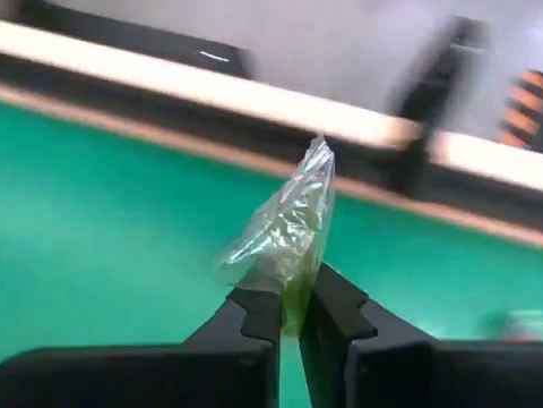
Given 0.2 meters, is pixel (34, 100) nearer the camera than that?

no

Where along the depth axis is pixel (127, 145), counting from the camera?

0.231 meters

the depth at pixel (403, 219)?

0.216 meters

